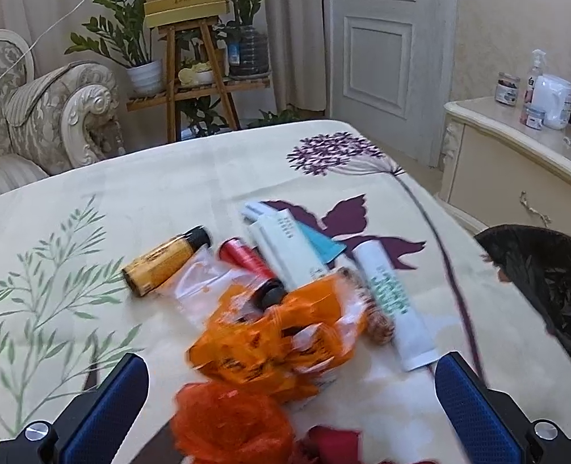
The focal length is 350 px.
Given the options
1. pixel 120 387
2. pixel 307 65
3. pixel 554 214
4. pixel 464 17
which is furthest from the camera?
pixel 307 65

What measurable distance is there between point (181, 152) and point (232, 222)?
17.4 cm

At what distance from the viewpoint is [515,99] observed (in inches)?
37.11

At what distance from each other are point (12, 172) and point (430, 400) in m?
1.145

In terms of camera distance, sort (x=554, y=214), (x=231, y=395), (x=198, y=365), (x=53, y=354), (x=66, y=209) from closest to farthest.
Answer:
(x=231, y=395) < (x=198, y=365) < (x=53, y=354) < (x=66, y=209) < (x=554, y=214)

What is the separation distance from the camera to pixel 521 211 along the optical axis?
834 mm

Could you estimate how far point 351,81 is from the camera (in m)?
1.982

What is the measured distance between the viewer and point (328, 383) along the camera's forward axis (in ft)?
0.570

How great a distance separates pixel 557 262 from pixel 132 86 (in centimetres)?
144.8

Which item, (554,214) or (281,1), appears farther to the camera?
(281,1)

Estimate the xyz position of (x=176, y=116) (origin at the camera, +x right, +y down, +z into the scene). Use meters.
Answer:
(-0.441, -0.473, 1.322)

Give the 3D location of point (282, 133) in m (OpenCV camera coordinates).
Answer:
(-0.004, -0.128, 0.444)

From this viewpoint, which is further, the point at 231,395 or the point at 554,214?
the point at 554,214

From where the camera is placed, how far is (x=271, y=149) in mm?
406

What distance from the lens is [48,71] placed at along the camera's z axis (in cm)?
135.0

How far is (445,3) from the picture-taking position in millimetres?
1220

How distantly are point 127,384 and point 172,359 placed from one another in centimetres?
10.8

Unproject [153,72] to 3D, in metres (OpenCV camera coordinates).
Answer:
(-0.505, -0.622, 1.183)

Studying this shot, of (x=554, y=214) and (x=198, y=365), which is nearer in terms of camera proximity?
(x=198, y=365)

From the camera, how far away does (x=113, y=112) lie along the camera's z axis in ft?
3.457

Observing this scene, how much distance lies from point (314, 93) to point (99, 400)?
2.305 meters

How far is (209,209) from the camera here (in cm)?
31.5

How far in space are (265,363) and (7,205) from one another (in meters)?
0.453
